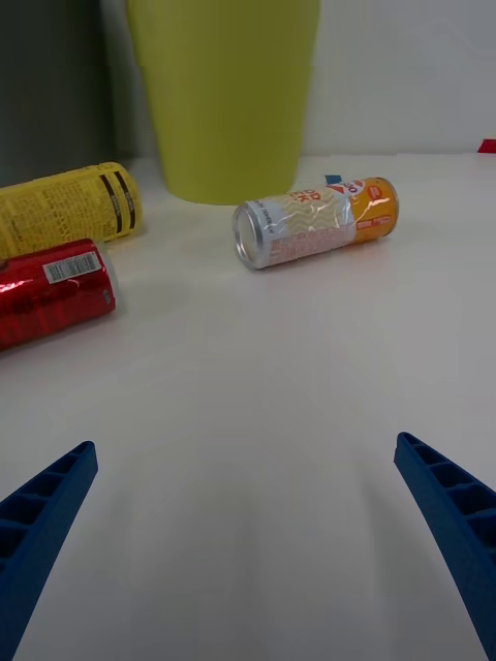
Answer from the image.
- Is the orange-and-white can at 313,222 nearer the camera than the light green bin at 226,94, or is it the reverse?
A. the light green bin B. the orange-and-white can
- B
- Is the orange-and-white can at 313,222 more than 2cm in width?
A. No B. Yes
- B
- closer one? the yellow plastic bottle at 69,208 / the red can at 53,294
A. the red can B. the yellow plastic bottle
- A
